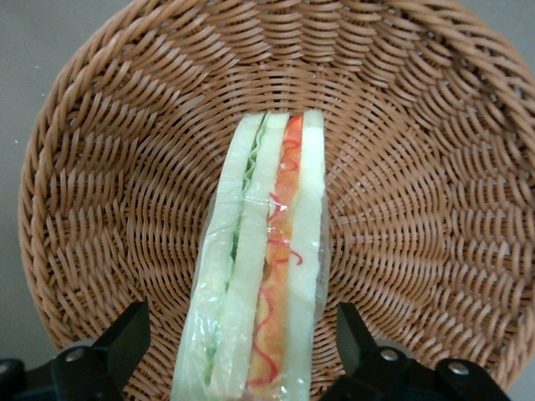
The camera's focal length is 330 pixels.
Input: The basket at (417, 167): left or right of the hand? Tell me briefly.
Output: I'd say right.
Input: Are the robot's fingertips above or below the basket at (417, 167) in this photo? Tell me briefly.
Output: The robot's fingertips appear below the basket at (417, 167) in the photo.
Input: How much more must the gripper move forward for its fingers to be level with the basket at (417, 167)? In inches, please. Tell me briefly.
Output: 1.9 inches along the approach axis.
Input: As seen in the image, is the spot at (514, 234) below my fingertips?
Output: No.
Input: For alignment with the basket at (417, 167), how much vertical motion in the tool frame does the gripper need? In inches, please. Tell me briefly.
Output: 2.7 inches up in the wrist view.
